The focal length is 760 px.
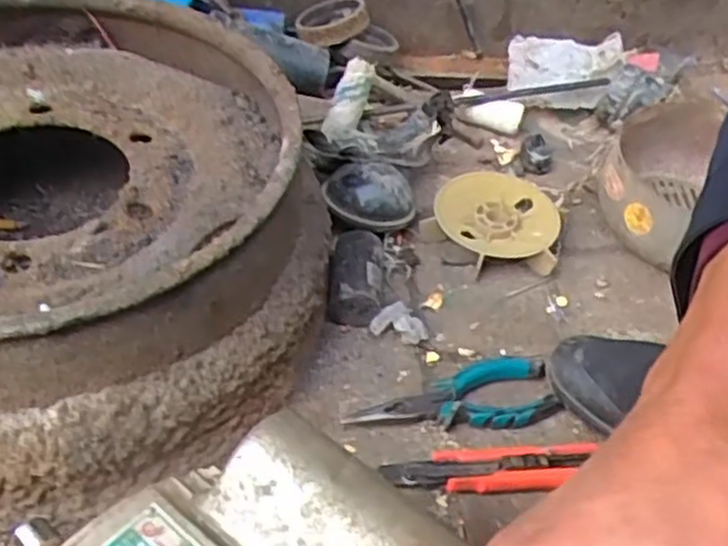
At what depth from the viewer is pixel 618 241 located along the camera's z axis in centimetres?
72.9

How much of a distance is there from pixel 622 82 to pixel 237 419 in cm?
56.7

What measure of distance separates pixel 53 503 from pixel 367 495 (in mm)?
252

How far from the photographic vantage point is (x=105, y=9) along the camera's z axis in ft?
2.265

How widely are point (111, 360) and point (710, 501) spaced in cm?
33.9

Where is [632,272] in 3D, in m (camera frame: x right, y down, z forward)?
(0.249, 0.000, 0.707)

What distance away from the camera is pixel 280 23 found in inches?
34.38

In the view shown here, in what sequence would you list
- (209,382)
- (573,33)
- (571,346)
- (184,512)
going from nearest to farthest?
(184,512)
(209,382)
(571,346)
(573,33)

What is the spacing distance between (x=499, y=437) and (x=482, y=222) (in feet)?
0.710

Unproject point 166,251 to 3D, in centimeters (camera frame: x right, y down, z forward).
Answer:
(-12.9, -1.4, 49.8)

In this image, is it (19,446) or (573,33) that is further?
(573,33)

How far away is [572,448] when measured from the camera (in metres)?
0.546

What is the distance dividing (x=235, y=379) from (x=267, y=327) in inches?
1.75

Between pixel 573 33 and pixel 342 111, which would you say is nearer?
pixel 342 111

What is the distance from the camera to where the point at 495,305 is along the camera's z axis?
26.00 inches

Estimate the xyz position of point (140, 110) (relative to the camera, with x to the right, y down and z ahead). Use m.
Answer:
(-0.190, -0.138, 0.647)

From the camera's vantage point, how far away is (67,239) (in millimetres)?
516

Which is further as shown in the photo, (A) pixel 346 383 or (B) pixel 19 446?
(A) pixel 346 383

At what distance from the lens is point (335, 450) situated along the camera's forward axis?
332 mm

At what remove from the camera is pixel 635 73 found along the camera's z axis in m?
0.831

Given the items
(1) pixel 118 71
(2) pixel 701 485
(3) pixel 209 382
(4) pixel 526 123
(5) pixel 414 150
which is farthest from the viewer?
(4) pixel 526 123

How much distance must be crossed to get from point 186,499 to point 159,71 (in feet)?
1.431

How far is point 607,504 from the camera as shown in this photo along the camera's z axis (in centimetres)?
20.2
